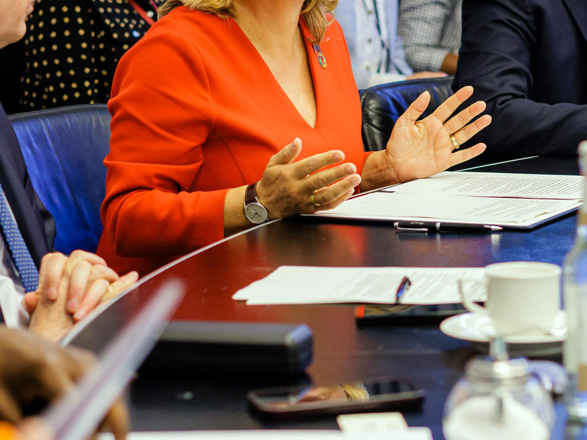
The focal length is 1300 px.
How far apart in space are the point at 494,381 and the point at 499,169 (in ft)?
4.97

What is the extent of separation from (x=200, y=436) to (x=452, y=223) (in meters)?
0.87

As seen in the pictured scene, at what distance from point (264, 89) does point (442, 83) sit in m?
0.81

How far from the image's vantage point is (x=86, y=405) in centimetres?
59

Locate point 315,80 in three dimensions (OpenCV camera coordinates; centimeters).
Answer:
(4, -27, 248)

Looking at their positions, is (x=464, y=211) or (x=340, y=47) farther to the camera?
(x=340, y=47)

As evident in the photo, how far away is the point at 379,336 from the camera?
4.50ft

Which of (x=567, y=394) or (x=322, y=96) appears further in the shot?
(x=322, y=96)

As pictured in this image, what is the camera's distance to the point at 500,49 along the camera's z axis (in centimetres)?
284

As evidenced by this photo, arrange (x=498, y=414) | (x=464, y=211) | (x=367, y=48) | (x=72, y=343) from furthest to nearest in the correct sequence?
(x=367, y=48) > (x=464, y=211) > (x=72, y=343) > (x=498, y=414)

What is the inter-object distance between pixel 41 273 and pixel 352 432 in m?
0.95

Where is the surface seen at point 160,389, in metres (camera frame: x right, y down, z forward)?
(-0.12, 0.16, 1.23)

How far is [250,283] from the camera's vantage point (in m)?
1.60

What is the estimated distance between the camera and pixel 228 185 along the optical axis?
7.61 feet

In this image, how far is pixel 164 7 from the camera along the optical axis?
2507mm

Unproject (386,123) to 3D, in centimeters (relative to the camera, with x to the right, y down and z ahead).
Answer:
(20, -20, 273)

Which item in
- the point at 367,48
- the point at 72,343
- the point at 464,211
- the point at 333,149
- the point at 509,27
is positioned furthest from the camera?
the point at 367,48

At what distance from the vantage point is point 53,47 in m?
3.79

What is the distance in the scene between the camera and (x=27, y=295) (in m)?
1.98

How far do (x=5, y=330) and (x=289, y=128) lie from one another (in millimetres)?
1175

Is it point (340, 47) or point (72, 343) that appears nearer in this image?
point (72, 343)

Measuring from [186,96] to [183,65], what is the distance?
63 millimetres

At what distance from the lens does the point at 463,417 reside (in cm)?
101
